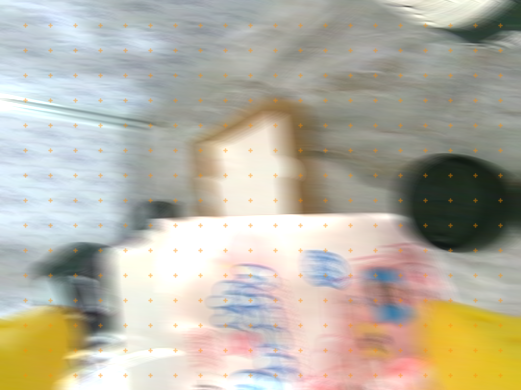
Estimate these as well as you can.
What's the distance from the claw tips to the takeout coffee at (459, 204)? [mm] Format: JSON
{"answer_mm": 277}

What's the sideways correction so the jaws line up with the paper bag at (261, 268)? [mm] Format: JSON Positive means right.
{"right_mm": 11}

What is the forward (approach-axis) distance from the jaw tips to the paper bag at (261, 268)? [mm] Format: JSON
{"answer_mm": 116}

